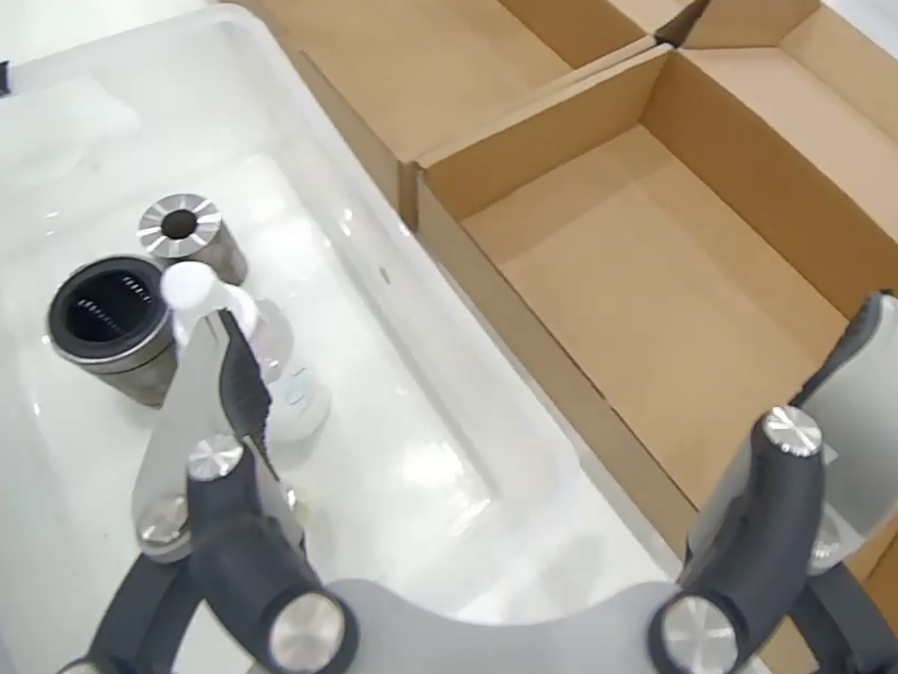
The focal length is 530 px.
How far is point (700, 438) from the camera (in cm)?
29.4
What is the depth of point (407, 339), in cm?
29.9
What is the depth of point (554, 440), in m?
0.189
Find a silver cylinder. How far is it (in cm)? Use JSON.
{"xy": [109, 320], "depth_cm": 24.2}
